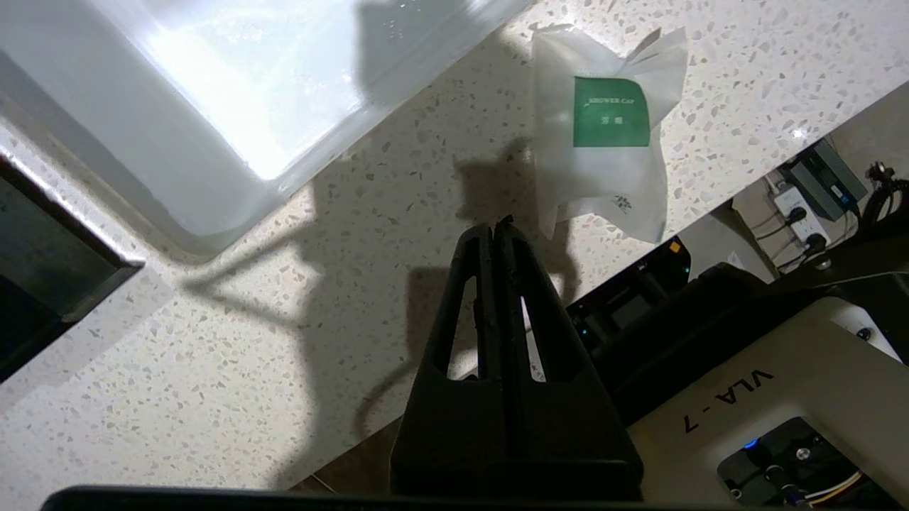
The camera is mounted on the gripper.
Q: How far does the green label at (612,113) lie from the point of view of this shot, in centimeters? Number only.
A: 17.8
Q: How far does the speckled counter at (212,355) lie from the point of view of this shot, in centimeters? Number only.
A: 23.6
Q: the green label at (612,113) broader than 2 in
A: No
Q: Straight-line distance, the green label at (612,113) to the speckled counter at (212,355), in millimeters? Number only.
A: 222
